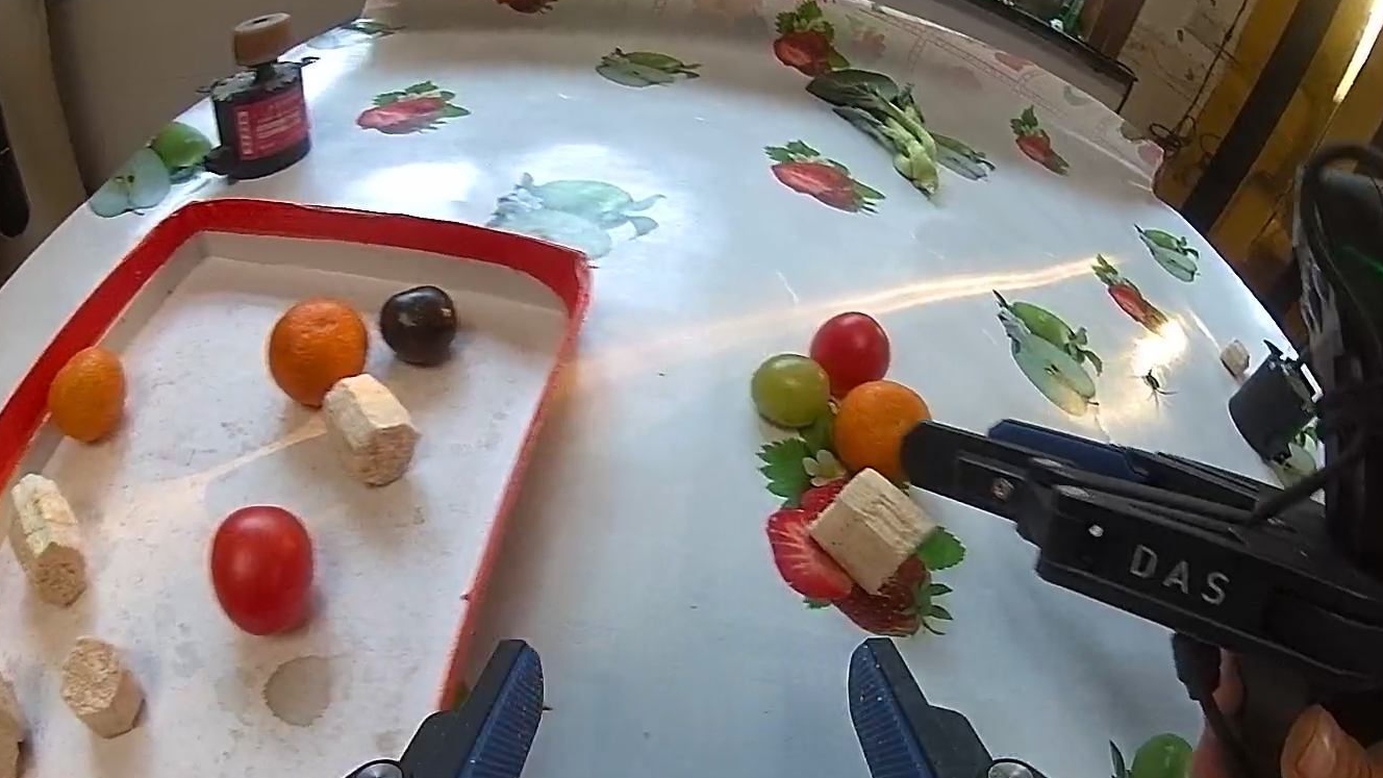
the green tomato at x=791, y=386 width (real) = 1.1 inches
